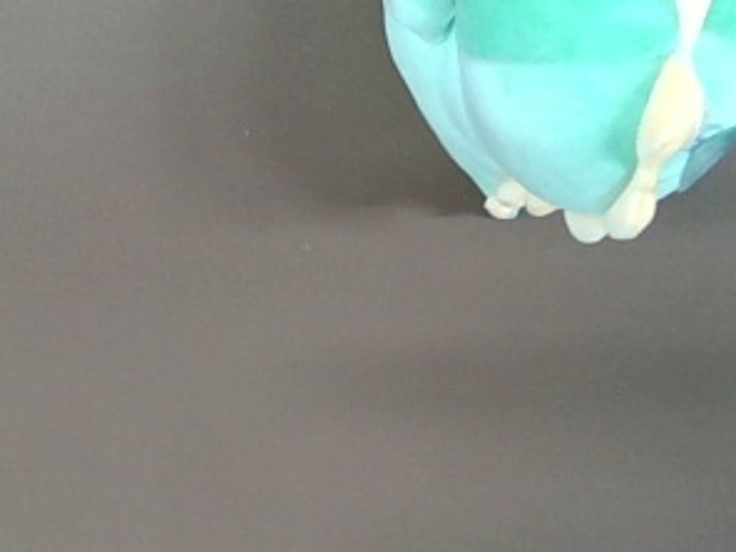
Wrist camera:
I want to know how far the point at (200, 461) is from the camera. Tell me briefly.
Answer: I'd say 508 millimeters.
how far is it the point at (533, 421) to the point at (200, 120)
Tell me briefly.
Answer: Just about 234 millimeters.
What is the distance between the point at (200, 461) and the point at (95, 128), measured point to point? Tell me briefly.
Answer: It's about 184 millimeters.
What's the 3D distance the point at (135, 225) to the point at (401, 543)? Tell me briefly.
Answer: Looks like 229 millimeters.
